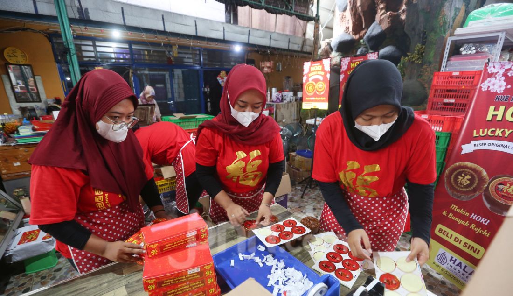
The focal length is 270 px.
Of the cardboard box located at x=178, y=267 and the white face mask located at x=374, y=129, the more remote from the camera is the white face mask.
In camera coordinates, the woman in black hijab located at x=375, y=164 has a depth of 101.6 centimeters.
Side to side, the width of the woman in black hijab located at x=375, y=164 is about 46.8 centimeters.
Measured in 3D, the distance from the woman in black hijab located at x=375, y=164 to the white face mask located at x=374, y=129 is 14.6 centimeters.
